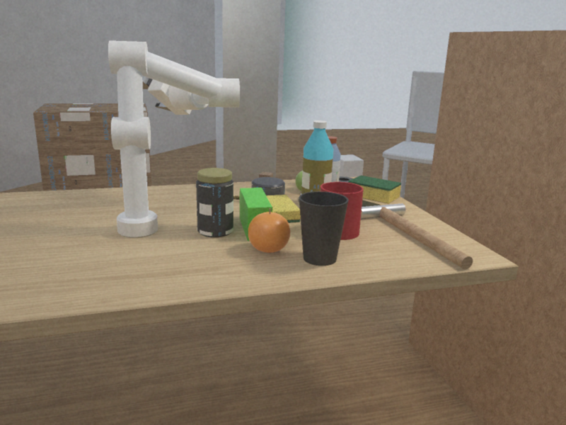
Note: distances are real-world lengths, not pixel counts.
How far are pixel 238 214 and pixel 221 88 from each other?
0.274 metres

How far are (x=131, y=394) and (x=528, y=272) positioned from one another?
1.117 meters

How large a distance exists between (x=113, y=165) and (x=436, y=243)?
1724 mm

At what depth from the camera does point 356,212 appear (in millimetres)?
967

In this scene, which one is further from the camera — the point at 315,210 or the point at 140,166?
the point at 140,166

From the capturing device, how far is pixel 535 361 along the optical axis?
116.4 centimetres

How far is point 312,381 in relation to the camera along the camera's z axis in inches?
59.30

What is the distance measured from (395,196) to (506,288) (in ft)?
1.191

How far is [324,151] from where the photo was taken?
109.2 cm

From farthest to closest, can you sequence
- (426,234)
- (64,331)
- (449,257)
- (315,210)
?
1. (426,234)
2. (449,257)
3. (315,210)
4. (64,331)

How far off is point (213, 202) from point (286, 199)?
0.767 ft

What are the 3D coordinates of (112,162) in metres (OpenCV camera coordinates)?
(-0.777, -0.227, 2.249)

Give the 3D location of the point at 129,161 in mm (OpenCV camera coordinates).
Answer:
(-285, -94, 914)

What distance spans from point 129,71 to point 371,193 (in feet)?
2.078

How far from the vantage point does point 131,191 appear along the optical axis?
0.933 m

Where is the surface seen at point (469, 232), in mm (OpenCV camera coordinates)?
(517, 56, 1371)

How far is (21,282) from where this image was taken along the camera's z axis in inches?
30.15

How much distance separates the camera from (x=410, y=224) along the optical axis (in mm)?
1001

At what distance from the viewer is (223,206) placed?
37.17 inches

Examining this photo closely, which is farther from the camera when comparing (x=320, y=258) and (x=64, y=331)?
(x=320, y=258)

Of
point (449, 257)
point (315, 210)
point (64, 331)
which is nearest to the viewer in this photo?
point (64, 331)

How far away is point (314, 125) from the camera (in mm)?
1097

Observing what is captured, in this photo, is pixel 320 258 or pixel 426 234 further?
pixel 426 234
